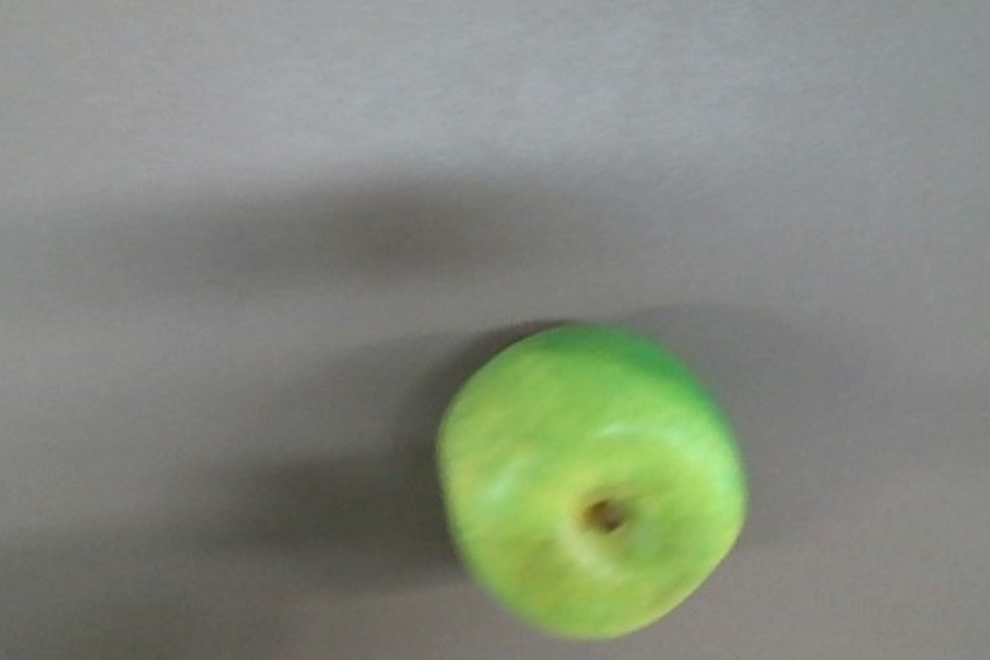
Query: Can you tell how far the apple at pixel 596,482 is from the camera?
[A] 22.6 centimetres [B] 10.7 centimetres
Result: A
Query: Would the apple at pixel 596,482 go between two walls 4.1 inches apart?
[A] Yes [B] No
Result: A
